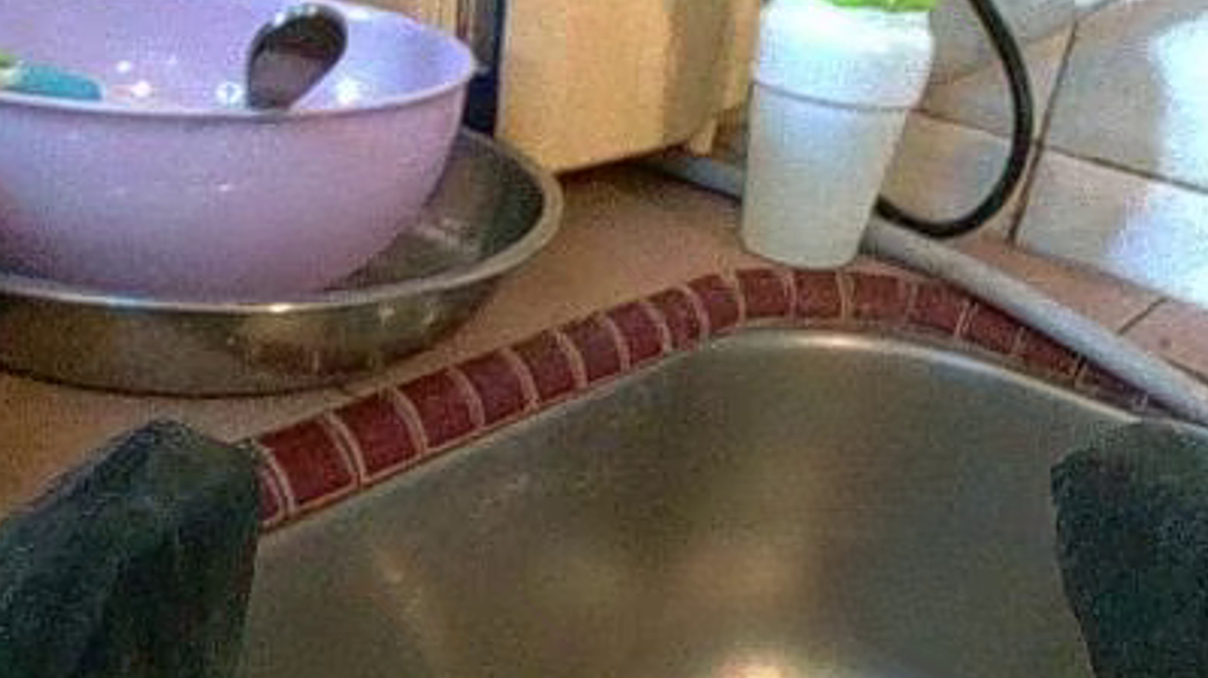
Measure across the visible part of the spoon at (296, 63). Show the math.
Real span ≈ 2.1 cm
Edges: (261, 28), (317, 84)
Span in the image = √((317 - 261)² + (84 - 28)²) = 79 px
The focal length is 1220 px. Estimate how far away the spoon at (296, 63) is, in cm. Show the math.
Depth = focal length · real span / span in the image = 1220 · 2.1 / 79 = 32.4 cm
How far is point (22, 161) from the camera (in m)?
0.23
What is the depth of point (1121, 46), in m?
0.40
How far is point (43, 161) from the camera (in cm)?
23.5
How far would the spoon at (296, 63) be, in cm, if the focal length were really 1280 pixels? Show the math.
Depth = focal length · real span / span in the image = 1280 · 2.1 / 79 = 34.0 cm
